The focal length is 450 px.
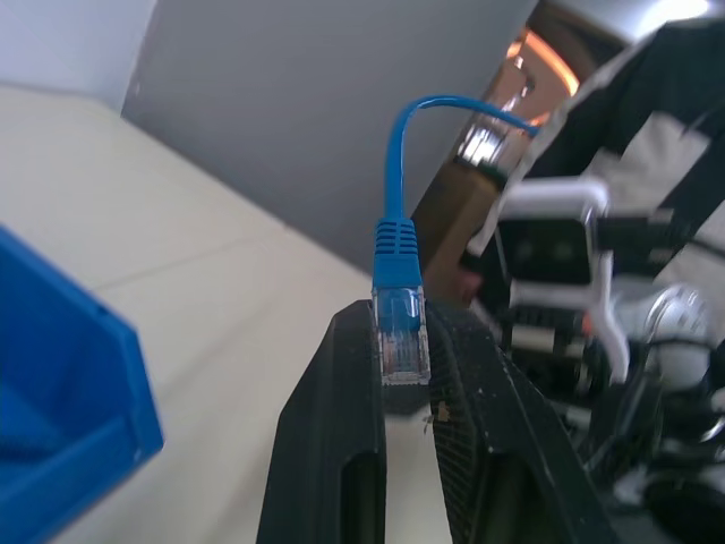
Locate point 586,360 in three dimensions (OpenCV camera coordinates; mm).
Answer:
(98, 38, 195)

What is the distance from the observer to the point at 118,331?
0.20 meters

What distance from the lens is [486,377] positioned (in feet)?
0.22

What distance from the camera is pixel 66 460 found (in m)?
0.17

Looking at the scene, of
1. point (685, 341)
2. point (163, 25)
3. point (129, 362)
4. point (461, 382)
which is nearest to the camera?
point (461, 382)

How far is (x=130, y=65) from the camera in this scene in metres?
0.76

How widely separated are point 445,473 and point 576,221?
0.453 ft

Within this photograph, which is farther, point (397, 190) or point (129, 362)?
point (129, 362)

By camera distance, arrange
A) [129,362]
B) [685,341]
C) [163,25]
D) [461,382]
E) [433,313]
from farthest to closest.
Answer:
[163,25]
[685,341]
[129,362]
[433,313]
[461,382]

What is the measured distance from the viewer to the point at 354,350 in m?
0.08

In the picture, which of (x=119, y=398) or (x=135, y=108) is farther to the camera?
(x=135, y=108)

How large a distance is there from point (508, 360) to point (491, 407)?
12 mm

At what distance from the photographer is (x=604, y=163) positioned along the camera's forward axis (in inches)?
30.45

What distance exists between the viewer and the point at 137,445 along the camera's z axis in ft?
0.66

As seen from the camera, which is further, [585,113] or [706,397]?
[585,113]

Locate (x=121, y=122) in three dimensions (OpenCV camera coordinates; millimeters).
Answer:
(-377, -237, 692)

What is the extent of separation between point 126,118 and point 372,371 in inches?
35.73

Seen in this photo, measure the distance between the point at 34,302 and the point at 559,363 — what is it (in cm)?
25.0

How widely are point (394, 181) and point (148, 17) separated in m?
0.82

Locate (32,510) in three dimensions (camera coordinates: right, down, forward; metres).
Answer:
(-0.118, 0.085, 0.157)

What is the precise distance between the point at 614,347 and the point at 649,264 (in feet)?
0.13

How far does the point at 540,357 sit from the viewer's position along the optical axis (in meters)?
0.20

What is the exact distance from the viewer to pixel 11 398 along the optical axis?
23.1 centimetres
